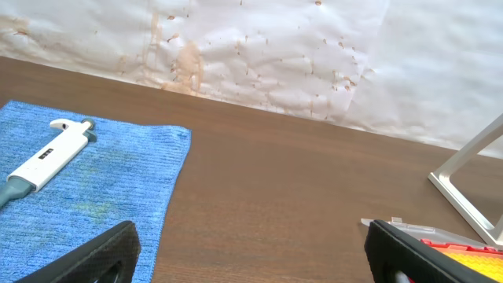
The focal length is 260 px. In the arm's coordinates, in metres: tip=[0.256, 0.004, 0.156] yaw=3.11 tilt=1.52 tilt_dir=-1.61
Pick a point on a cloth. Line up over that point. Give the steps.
Cloth: pixel (111, 188)
Going straight down, the gripper lands: below the picture
Gap right in the picture ≈ -0.145 m
Gap up in the picture ≈ 0.166 m
Picture right, in the arm's axes = (cos(yaw), sin(yaw)) = (cos(3.11), sin(3.11)) = (-1.000, 0.032)
Picture up, in the arm's axes = (-sin(yaw), cos(yaw)) = (-0.032, -1.000)
Move = gap right × picture right + gap up × picture up = -0.145 × (-1.000, 0.032) + 0.166 × (-0.032, -1.000) = (0.140, -0.171) m
New position = tip + move = (0.256, 0.004) + (0.140, -0.171) = (0.396, -0.167) m
Length of the move = √(0.140² + (-0.171)²) = 0.221 m
Lined up already (within 0.02 m)? 0.221 ≥ 0.02, so no
